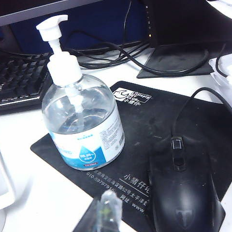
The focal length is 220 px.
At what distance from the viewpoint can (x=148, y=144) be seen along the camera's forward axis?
0.925 ft

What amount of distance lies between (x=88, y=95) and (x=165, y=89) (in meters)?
0.186

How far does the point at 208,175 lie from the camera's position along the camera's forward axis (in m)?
0.193

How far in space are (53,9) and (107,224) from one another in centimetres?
41.6

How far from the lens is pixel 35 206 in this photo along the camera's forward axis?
24.5cm

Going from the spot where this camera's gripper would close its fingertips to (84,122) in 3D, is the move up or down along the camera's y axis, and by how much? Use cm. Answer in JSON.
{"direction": "up", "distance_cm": 3.0}

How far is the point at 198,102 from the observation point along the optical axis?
0.328 m

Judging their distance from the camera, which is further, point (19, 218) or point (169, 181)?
point (19, 218)

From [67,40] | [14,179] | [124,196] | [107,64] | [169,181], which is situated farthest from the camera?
[67,40]

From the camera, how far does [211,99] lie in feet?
1.072

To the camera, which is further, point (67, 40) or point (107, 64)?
point (67, 40)

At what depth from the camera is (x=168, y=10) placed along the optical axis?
1.244 feet

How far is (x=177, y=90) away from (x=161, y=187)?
211 millimetres

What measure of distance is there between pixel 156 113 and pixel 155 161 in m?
0.120

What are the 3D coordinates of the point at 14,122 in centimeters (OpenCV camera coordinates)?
(-17.7, 1.1, 38.9)

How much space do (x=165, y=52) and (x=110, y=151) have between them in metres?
0.290

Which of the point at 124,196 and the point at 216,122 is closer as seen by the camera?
the point at 124,196

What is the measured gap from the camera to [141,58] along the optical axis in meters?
0.489

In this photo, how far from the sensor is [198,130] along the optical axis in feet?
0.928

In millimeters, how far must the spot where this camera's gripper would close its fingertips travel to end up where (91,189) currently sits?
158

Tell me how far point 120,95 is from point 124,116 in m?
0.064

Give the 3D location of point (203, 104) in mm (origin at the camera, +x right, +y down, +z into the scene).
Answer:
(129, -17, 321)

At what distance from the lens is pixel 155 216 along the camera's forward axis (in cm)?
18.8

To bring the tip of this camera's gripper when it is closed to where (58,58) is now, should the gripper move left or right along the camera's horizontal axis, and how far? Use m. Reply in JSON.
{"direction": "left", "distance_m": 0.048}

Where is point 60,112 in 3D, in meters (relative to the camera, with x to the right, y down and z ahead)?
(-0.058, -0.004, 0.230)

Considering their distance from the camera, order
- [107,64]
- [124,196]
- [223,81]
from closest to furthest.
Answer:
[124,196], [223,81], [107,64]

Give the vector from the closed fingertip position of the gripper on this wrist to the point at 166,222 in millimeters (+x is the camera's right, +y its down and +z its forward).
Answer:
(48, 50, 83)
